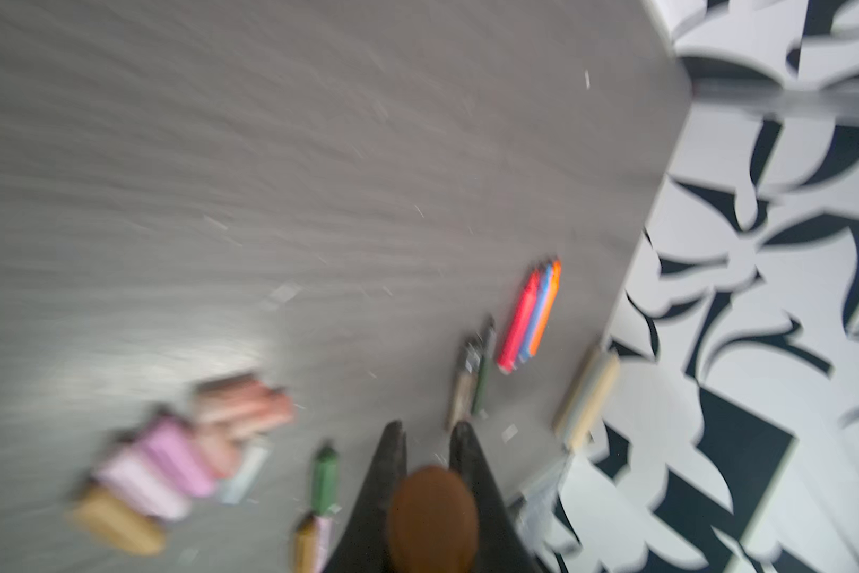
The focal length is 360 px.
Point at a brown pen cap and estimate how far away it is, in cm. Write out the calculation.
Position in the image: (432, 516)
Edge pixels: (387, 519), (477, 519)
Size in pixels = 477 − 387 = 90 px
Real size ≈ 1.6 cm
Distance = focal length × real size / size in pixels = 360 × 1.6 / 90 = 6.4 cm
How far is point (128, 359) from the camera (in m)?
0.176
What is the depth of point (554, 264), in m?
0.447
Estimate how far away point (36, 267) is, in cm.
14.5
